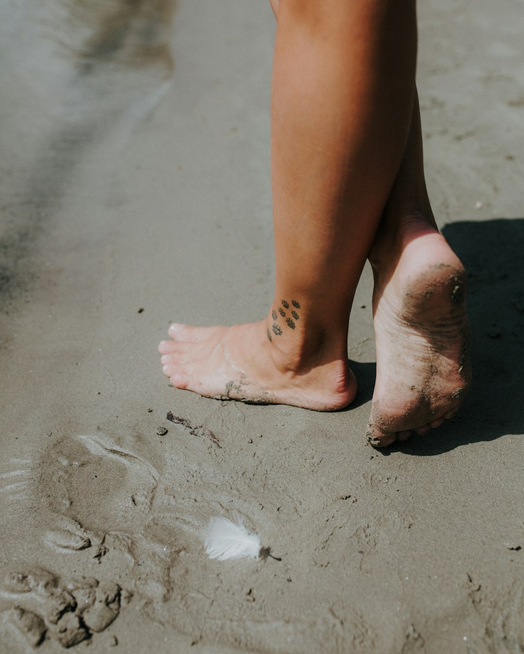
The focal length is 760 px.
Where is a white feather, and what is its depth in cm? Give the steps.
Pixel: (230, 540)
Edges: (207, 533), (259, 549)
Span in the image = sqrt((259 - 207)**2 + (549 - 533)**2) = 54 px
True span ~ 6.0 cm
Distance = focal length * true span / span in the image = 760 * 6.0 / 54 = 84.4 cm
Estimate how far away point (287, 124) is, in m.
0.797
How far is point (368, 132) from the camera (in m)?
0.770
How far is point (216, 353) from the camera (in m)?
1.073
